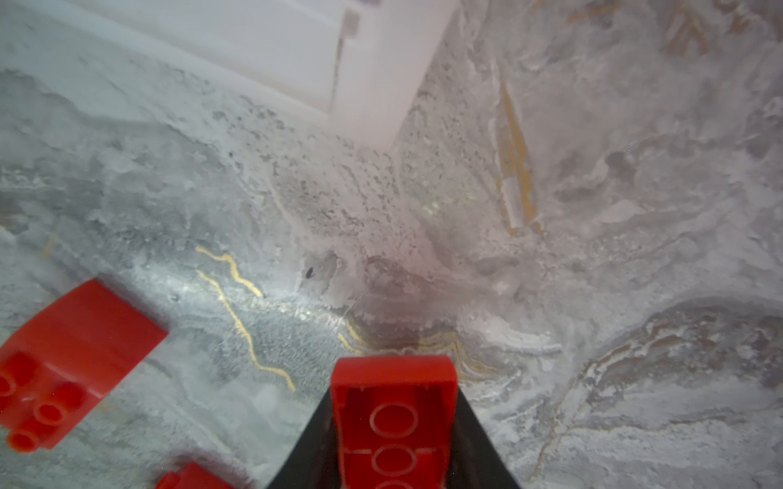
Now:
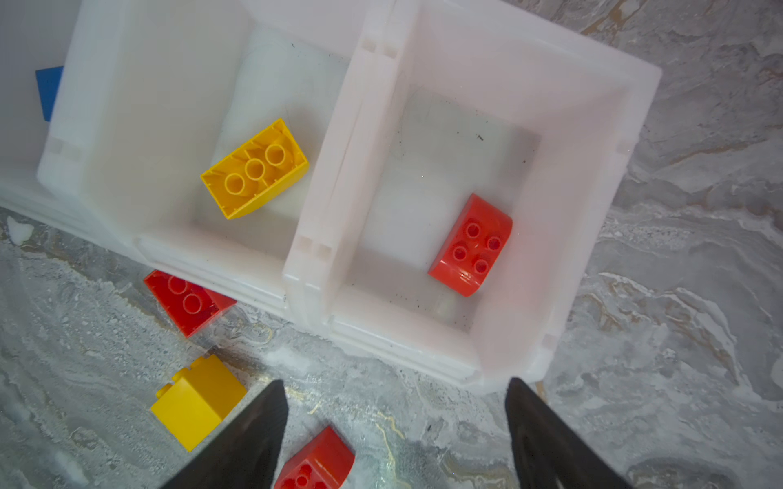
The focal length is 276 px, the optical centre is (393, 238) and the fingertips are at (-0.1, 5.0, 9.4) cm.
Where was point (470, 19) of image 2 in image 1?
out of view
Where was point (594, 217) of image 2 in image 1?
out of view
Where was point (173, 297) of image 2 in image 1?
out of view
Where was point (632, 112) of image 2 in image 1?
out of view
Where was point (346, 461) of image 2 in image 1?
[138, 336]
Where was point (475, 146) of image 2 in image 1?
out of view
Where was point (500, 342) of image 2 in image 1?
out of view
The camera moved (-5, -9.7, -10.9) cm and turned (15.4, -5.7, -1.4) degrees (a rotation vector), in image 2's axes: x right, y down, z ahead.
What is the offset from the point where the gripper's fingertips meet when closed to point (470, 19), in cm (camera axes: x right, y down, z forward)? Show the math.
Match in image 1: out of view, so can't triangulate
Estimated depth ≈ 12.0 cm
Right of the camera ≈ 3.3 cm
Down from the camera ≈ -8.9 cm
Offset = (right, down, depth) - fingertips = (3.3, -8.9, 12.0) - (-0.1, 5.0, 9.4) = (3.4, -13.9, 2.6) cm
Between the fingers? no
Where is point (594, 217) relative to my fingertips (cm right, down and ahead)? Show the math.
Match in image 1: out of view, so can't triangulate
Estimated depth ≈ 12.4 cm
Right of the camera = (x - centre x) · depth / focal length = (594 - 393) · 12.4 / 276 = 9.0 cm
Down from the camera = (y - centre y) · depth / focal length = (217 - 238) · 12.4 / 276 = -0.9 cm
Offset = (right, down, depth) - fingertips = (9.0, -0.9, 12.4) - (-0.1, 5.0, 9.4) = (9.1, -5.9, 3.0) cm
Between the fingers? no
